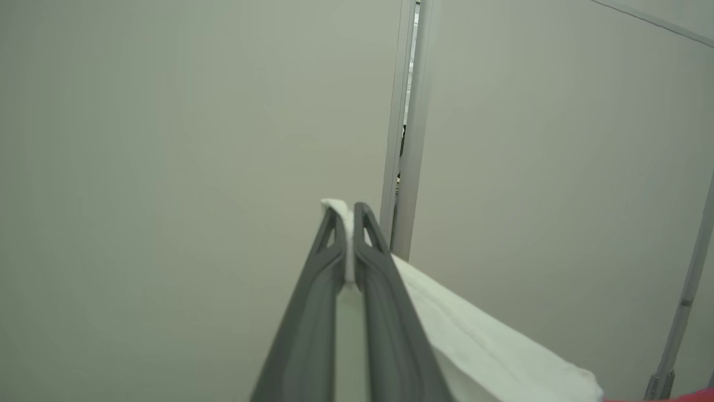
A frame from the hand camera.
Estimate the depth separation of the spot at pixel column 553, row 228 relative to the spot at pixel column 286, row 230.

5.4 inches

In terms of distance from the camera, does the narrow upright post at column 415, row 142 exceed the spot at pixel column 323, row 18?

yes

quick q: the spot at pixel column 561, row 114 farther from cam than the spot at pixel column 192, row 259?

yes

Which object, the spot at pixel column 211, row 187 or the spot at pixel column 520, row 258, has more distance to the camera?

the spot at pixel column 520, row 258

